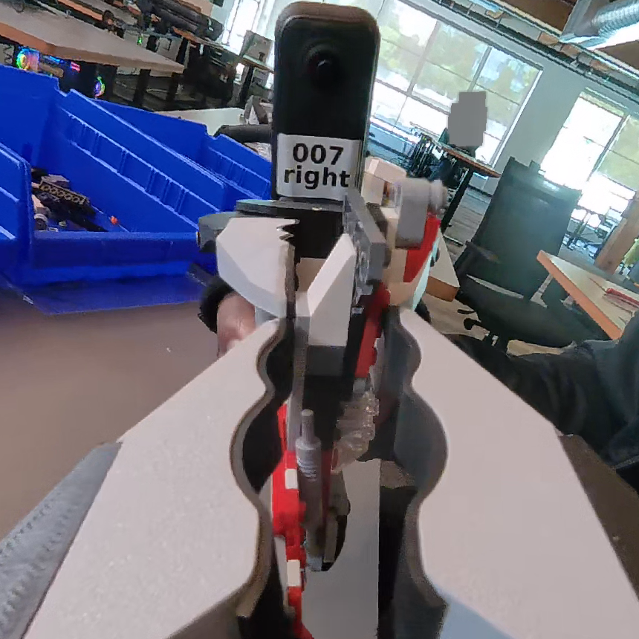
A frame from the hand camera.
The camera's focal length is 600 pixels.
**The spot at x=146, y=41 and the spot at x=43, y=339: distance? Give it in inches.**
183 inches.

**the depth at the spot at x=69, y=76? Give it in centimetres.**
275 centimetres.

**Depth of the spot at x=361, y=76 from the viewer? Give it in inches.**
11 inches.

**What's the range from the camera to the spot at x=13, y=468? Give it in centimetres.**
32 centimetres.

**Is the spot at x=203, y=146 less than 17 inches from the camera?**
No.

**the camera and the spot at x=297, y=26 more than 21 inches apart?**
No.

